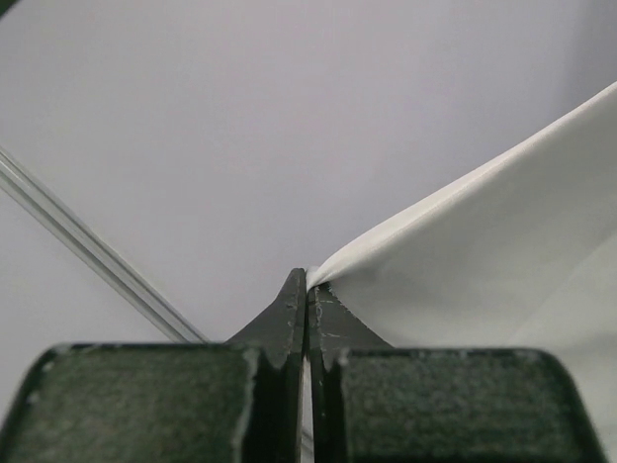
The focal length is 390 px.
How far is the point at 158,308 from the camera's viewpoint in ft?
2.062

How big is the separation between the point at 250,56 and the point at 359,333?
0.472 meters

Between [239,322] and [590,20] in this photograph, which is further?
[239,322]

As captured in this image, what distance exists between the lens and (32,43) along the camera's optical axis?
0.476 metres

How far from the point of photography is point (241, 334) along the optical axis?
0.084 metres

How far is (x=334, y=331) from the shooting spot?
85mm

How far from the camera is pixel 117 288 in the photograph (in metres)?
0.606

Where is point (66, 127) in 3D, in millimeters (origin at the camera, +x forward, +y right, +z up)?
(516, -324, 140)

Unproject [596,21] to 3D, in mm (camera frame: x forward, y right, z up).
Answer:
(442, 334, 243)

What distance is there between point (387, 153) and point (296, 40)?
186 mm

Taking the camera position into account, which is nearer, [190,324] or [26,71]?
[26,71]

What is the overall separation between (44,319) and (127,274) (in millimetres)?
180

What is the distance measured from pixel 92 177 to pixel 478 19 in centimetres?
54.3

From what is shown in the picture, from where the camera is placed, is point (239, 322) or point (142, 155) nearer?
point (142, 155)

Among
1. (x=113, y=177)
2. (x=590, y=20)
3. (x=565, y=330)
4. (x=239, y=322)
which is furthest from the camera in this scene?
(x=239, y=322)

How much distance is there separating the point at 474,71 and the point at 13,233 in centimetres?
68.5

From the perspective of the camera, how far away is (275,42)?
474 millimetres

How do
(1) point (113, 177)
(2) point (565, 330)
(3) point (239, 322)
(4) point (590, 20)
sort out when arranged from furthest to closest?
1. (3) point (239, 322)
2. (1) point (113, 177)
3. (4) point (590, 20)
4. (2) point (565, 330)

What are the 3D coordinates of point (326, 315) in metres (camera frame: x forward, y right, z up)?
(0.096, 0.005, -0.021)

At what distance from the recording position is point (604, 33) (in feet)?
1.460

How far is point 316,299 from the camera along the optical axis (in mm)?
108

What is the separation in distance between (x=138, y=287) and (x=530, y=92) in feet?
2.038

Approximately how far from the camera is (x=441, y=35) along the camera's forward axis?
46.3 cm
